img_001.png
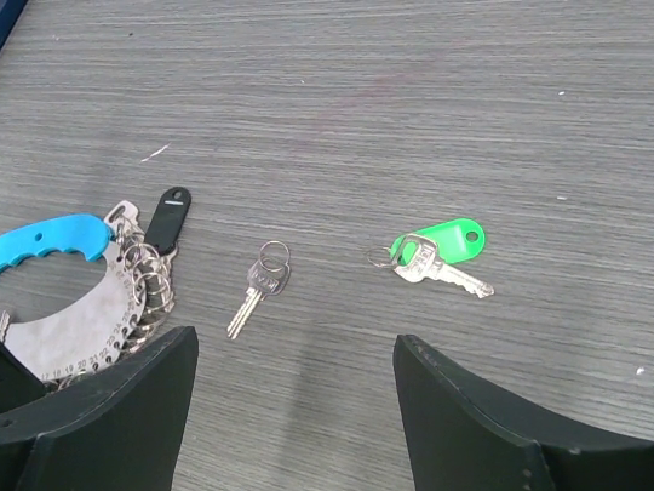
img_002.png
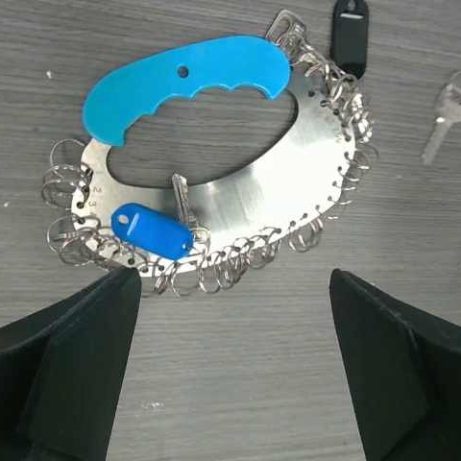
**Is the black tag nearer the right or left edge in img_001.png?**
Left.

